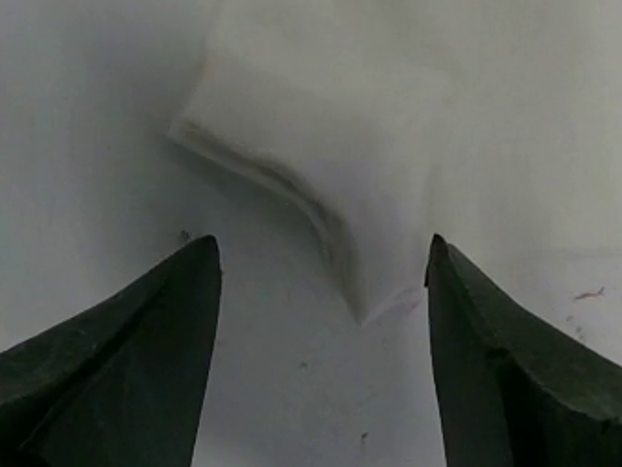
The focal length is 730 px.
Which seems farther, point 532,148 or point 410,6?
point 532,148

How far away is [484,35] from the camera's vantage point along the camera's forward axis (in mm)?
150

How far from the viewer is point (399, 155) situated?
15.8cm

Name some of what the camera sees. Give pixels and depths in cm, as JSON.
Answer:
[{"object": "striped white sock", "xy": [517, 83], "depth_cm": 15.7}]

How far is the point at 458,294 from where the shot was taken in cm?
11.2

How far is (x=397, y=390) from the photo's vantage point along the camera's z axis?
0.19 metres

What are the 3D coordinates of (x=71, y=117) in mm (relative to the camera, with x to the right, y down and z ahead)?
(-45, -22, 137)

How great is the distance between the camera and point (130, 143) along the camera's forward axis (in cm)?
14.2

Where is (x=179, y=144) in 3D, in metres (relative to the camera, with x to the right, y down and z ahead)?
(-0.026, -0.018, 0.145)

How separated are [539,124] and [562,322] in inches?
2.26

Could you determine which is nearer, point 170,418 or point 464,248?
point 170,418

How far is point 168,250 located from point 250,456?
0.198 ft

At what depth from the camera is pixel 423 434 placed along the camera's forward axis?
0.20 m

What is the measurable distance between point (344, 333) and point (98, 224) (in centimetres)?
6.2

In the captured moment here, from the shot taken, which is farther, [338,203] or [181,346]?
[338,203]

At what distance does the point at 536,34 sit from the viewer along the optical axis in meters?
0.15

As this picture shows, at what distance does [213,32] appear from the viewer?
137 mm

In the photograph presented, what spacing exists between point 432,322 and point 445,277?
0.02 metres
